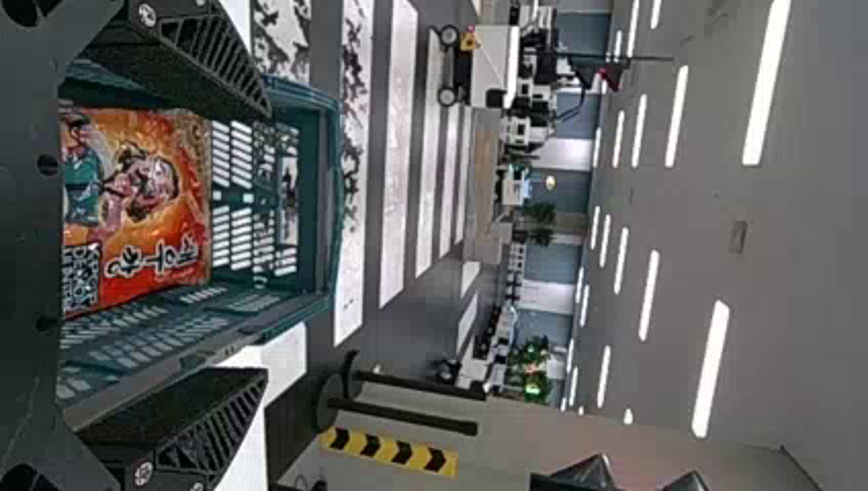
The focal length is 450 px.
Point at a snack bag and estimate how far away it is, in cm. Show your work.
Location: (136, 152)
Endpoints: (134, 110), (137, 294)
Apparent span = √((137 − 134)² + (294 − 110)²) = 184 px
True span ≈ 14.8 cm
Depth = focal length × true span ÷ apparent span = 450 × 14.8 ÷ 184 = 36.2 cm
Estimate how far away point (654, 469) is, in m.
2.452
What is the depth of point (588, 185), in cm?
1311.5
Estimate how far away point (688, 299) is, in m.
4.534
